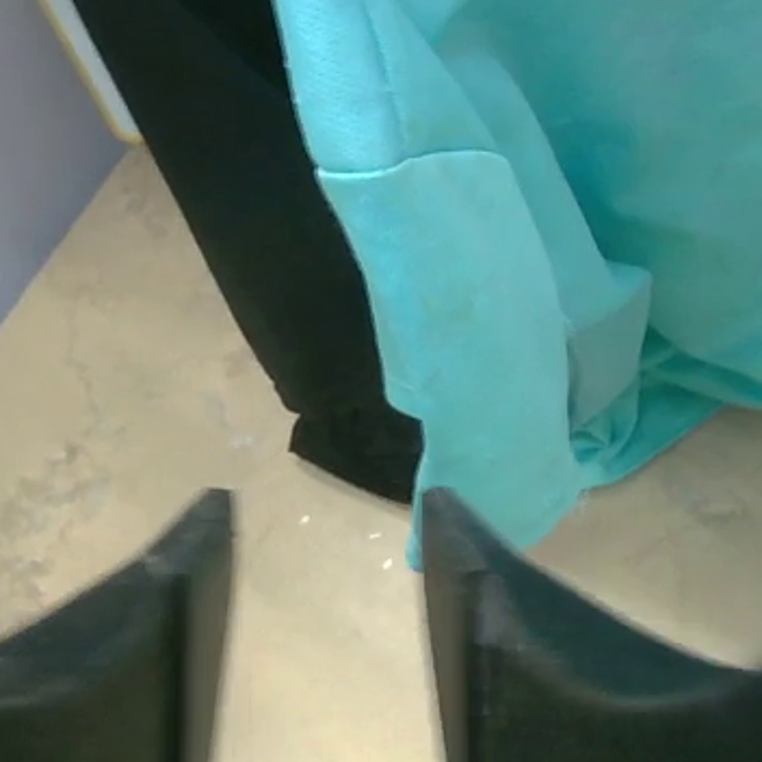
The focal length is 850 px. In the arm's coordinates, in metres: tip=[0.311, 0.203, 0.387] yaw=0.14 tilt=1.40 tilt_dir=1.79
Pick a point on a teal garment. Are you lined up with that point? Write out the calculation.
Teal garment: pixel (657, 156)
Spot straight below the gripper: (620, 742)
Gap right in the image ≈ 0.076 m
Gap up in the image ≈ 0.207 m
Image right, in the arm's axes = (cos(yaw), sin(yaw)) = (cos(0.14), sin(0.14)) = (0.990, 0.140)
Image up, in the arm's axes = (-sin(yaw), cos(yaw)) = (-0.140, 0.990)
Move = gap right × image right + gap up × image up = 0.076 × (0.990, 0.140) + 0.207 × (-0.140, 0.990) = (0.046, 0.216) m
Goal = tip + move = (0.311, 0.203) + (0.046, 0.216) = (0.357, 0.419) m
Length of the move = √(0.046² + 0.216²) = 0.221 m
Lined up (within 0.02 m)? 0.221 ≥ 0.02, so no
